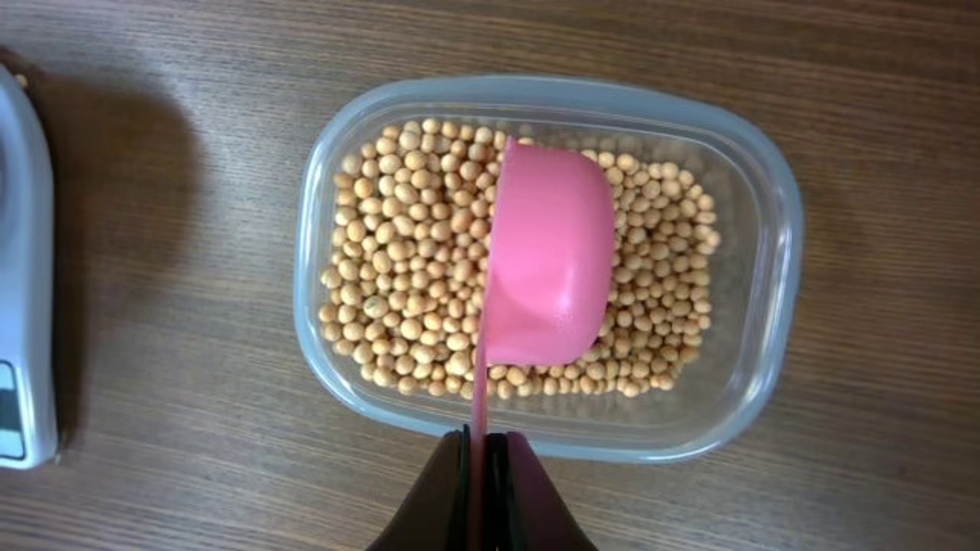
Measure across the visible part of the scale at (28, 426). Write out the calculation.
Actual size ≈ 18.4 cm
Edges: (29, 103), (29, 467)
Size in the image = 467 − 103 = 364 px
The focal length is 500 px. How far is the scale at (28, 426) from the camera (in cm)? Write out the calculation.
Depth = focal length × actual size ÷ size in the image = 500 × 18.4 ÷ 364 = 25.3 cm
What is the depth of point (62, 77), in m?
0.249
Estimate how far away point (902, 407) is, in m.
0.219
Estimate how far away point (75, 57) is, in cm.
24.8
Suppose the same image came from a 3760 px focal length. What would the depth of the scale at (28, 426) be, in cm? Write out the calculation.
Depth = focal length × actual size ÷ size in the image = 3760 × 18.4 ÷ 364 = 190.1 cm
